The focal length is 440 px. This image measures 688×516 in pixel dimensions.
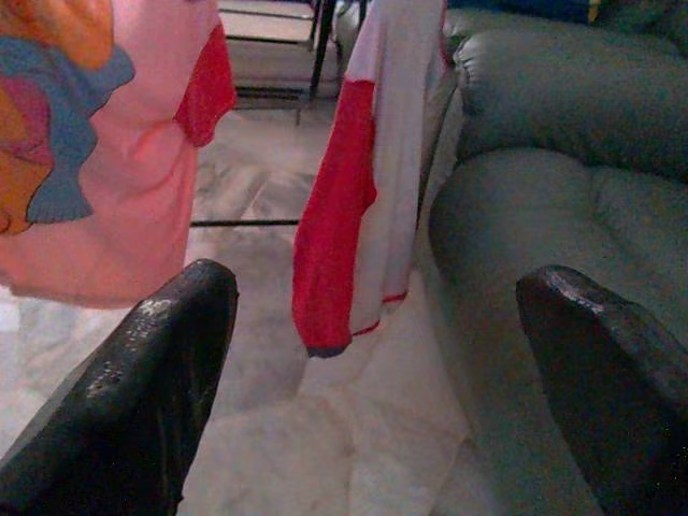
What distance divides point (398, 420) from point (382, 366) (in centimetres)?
11.4

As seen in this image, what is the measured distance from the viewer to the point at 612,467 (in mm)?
71

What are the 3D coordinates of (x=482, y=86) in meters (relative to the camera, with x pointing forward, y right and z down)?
(0.717, 0.227, -0.274)

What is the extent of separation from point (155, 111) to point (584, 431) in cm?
58.4

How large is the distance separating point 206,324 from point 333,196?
402 mm

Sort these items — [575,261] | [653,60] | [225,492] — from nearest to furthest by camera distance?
1. [575,261]
2. [225,492]
3. [653,60]

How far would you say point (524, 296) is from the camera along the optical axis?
0.329 ft

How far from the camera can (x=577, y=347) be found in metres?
0.078

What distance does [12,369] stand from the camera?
2.508 ft

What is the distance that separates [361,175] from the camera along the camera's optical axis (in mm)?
468

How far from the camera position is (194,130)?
0.610 meters

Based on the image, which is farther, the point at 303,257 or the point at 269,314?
the point at 269,314

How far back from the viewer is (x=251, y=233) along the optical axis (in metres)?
1.103

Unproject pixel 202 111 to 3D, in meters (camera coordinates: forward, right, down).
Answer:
(0.613, -0.200, -0.200)

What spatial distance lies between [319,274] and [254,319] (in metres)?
0.437

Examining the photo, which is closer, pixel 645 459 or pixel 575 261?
pixel 645 459

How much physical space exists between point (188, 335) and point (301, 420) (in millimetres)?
770

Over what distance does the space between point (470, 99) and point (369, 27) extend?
0.381m

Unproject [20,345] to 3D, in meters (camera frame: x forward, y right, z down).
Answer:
(0.798, -0.595, 0.171)

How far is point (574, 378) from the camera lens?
0.263 feet

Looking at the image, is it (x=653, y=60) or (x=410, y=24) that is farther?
(x=653, y=60)

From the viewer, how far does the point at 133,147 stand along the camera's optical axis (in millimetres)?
539

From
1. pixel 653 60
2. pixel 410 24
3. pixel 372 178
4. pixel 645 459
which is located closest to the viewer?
pixel 645 459
